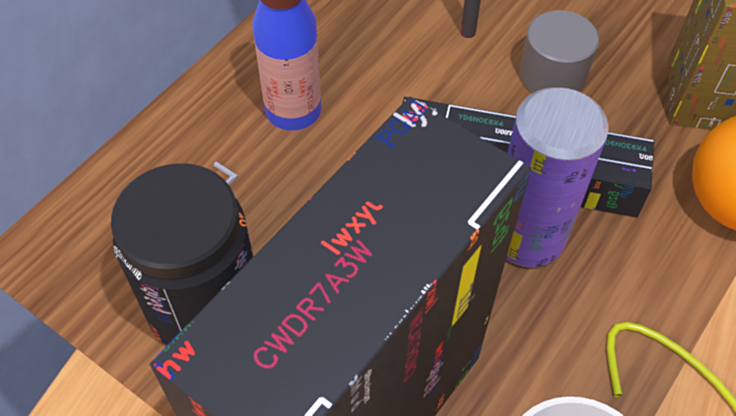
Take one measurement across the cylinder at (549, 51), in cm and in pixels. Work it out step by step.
Real span ≈ 5.1 cm
Endpoints: (524, 46), (592, 61)
Apparent span = √((592 − 524)² + (61 − 46)²) = 70 px
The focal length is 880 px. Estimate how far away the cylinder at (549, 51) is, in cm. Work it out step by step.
Distance from the camera = focal length × real span ÷ apparent span = 880 × 5.1 ÷ 70 = 64.1 cm
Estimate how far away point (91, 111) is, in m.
1.087
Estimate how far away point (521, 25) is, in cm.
73.1
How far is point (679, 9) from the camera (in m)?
0.742
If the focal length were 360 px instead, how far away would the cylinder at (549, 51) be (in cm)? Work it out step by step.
Distance from the camera = focal length × real span ÷ apparent span = 360 × 5.1 ÷ 70 = 26.2 cm
